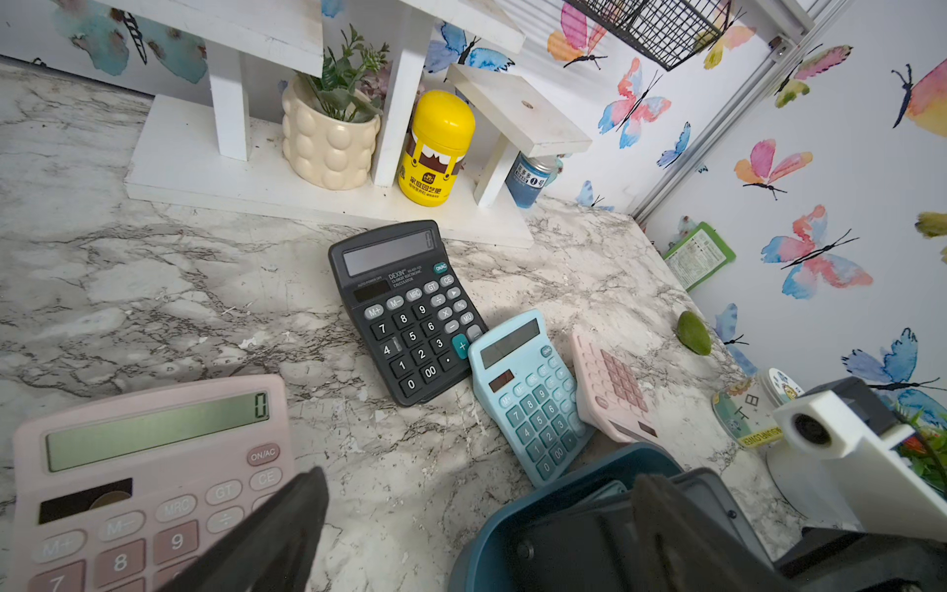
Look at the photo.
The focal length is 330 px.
**Taking image rows numbered from the bottom, is the row of the cream vase minus the row of the black calculator at column 412, row 311 negative or positive?**
Positive.

**To start with the leftmost of the two items in the image, which should the arm pick up, the pale pink plastic desk calculator at column 143, row 471 or the black calculator at column 412, row 311?**
The pale pink plastic desk calculator.

**Does moving the black calculator at column 412, row 311 rightward, as the camera sees it, eat into the gap between it and the pale pink plastic desk calculator at column 143, row 471?**
No.

**If the arm must approach the cream vase from the side without crossing over the keys-up blue calculator at column 524, row 383 in the image, should it come from the left or right?**
Left.

**Laying a cloth over one half of the frame, left or right, which half leaves the cream vase covered?**
Left.

**Would the pale pink plastic desk calculator at column 143, row 471 lead if the keys-up blue calculator at column 524, row 383 and the pale pink plastic desk calculator at column 143, row 471 got reeled in toward the camera together?**
Yes.

